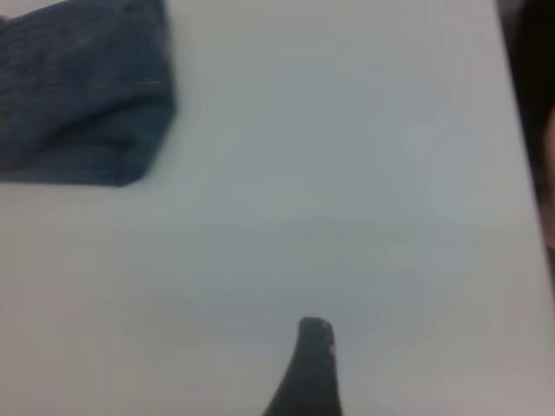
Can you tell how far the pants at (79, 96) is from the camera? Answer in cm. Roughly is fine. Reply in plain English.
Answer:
From the lens, the pants at (79, 96) is about 53 cm away.
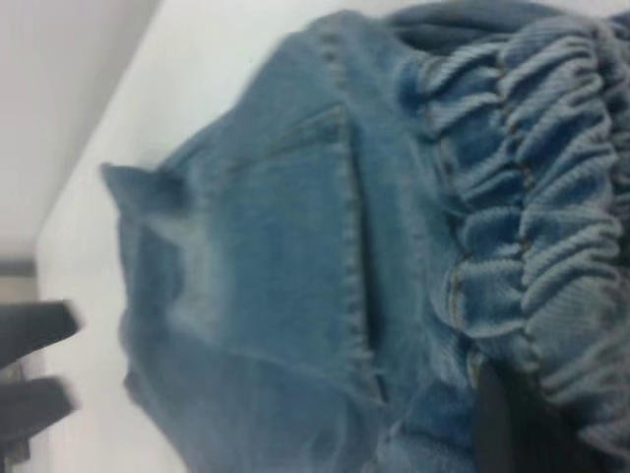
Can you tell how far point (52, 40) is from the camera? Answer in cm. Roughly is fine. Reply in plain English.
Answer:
From the lens, point (52, 40) is about 57 cm away.
